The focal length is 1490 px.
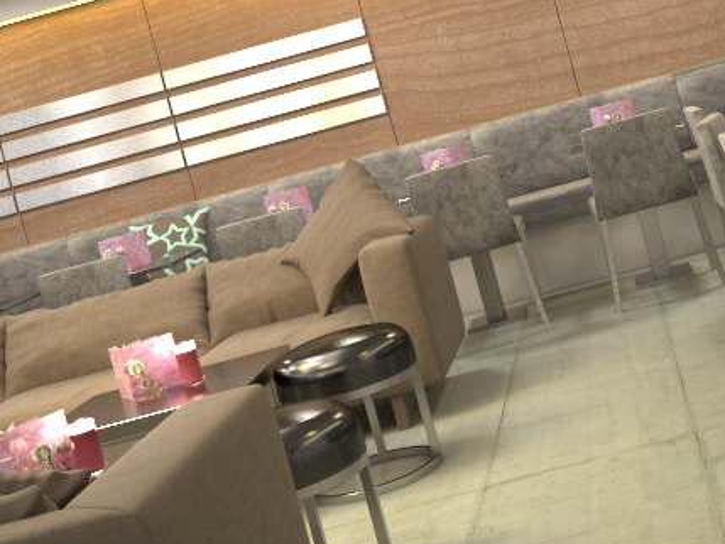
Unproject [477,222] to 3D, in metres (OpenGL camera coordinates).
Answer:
(0.47, 0.20, -6.15)

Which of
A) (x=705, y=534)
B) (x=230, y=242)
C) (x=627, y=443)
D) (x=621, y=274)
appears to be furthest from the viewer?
(x=621, y=274)

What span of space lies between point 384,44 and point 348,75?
0.24 metres

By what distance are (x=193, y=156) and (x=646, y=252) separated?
7.80 ft

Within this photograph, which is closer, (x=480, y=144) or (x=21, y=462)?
(x=21, y=462)

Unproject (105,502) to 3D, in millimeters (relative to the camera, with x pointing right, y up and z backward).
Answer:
(-358, -320, -2242)

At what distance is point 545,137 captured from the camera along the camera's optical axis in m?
7.34

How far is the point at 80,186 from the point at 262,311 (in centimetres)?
262

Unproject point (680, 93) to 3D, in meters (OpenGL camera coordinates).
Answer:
(1.56, 0.87, -7.21)

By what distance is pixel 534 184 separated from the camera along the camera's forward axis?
24.2 ft

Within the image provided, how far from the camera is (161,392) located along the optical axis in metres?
4.60

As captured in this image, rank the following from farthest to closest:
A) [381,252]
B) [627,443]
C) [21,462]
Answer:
1. [381,252]
2. [627,443]
3. [21,462]

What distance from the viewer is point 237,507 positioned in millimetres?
2527

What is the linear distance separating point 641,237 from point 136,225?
8.32 feet

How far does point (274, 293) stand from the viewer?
5.56 meters

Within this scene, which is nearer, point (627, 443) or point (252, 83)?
point (627, 443)

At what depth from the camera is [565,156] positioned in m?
7.34

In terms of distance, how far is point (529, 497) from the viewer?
3914 mm

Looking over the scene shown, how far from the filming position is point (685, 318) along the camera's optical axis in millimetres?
5583

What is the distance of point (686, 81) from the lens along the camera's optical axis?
7199 millimetres

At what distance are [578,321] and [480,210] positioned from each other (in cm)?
61

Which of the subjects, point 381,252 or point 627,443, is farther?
point 381,252

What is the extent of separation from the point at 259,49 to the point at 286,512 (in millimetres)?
5119
